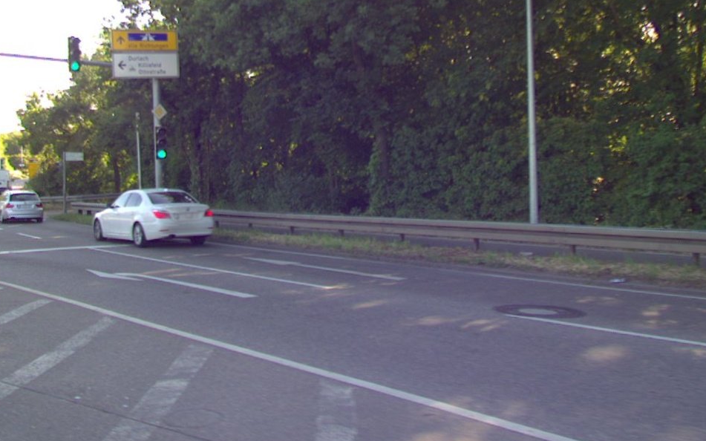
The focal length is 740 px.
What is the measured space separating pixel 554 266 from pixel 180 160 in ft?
76.5

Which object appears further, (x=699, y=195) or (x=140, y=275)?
(x=699, y=195)

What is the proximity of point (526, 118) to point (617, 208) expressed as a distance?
2.90 m

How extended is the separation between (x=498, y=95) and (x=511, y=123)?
1.04 m

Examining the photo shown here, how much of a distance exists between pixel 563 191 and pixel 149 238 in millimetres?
9590

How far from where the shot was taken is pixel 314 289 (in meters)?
10.9

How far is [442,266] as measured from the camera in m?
13.8

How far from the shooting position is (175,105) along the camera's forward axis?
27479 millimetres

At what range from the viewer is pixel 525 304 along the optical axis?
966cm

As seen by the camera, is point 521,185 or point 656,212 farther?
point 521,185

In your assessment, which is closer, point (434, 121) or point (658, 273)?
point (658, 273)

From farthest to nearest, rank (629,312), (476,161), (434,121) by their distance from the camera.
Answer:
(434,121), (476,161), (629,312)

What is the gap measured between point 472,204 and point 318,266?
214 inches

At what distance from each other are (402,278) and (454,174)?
669 cm

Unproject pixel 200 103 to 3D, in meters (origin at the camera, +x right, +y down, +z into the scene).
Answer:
(-5.55, -4.12, 26.22)

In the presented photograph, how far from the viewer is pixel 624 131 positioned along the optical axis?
16863mm

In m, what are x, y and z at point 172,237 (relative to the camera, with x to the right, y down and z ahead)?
(-4.13, 0.39, 16.63)

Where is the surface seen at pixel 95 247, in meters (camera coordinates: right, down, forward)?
(-6.81, 0.71, 19.07)

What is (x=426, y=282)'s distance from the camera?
1214 cm

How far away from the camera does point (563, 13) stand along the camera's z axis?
55.5 ft

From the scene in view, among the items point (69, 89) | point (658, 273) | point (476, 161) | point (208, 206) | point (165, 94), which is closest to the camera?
point (658, 273)

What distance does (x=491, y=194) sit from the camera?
18.0 metres

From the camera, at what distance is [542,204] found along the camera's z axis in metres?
16.8
